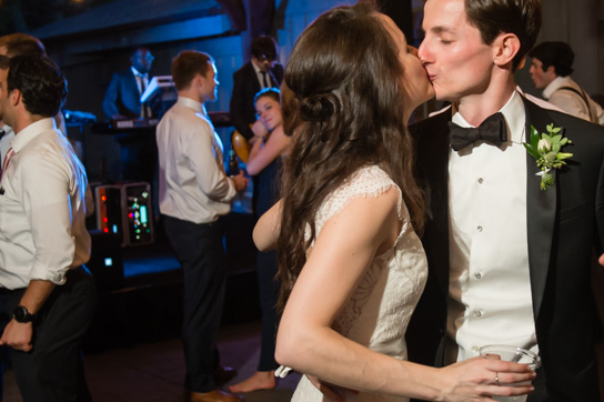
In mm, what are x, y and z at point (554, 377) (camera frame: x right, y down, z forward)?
(562, 392, 1843)

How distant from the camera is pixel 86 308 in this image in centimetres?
303

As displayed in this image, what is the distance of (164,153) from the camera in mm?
4596

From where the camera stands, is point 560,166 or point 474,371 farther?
point 560,166

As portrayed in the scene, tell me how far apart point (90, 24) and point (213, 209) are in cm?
1223

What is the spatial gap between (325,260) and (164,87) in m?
8.05

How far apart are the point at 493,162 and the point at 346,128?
0.53m

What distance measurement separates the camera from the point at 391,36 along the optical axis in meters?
1.61

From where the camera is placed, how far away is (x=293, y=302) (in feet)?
4.48

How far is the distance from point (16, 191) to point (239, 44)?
32.7ft

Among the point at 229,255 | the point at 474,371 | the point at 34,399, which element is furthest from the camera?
the point at 229,255

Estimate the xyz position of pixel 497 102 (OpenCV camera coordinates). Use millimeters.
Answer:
(468, -235, 1993)

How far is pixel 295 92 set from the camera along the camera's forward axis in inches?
62.7

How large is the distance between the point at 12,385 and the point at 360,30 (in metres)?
4.30

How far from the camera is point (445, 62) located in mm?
1940

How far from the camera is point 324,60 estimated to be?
154cm

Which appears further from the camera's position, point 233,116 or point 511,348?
point 233,116

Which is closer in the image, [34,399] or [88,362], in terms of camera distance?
[34,399]

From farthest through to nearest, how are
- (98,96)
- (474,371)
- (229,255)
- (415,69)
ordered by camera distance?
(98,96) > (229,255) > (415,69) > (474,371)

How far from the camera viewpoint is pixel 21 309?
2791mm

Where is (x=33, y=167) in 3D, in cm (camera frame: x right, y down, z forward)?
(-90, -11, 282)

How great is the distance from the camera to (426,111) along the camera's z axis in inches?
414

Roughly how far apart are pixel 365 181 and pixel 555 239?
601 millimetres
